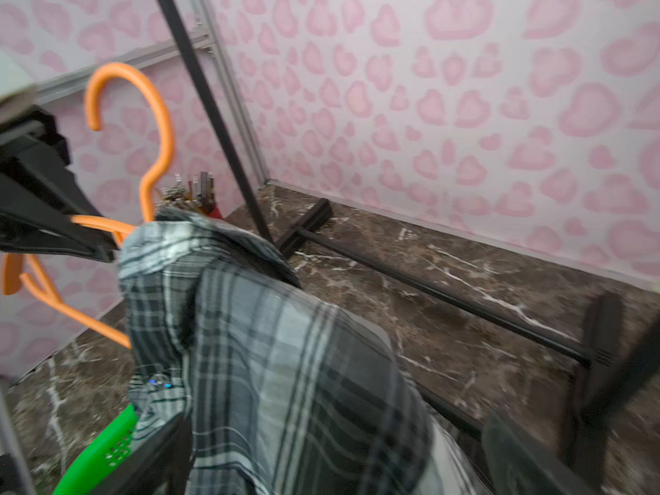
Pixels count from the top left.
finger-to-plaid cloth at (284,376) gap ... 2.3 inches
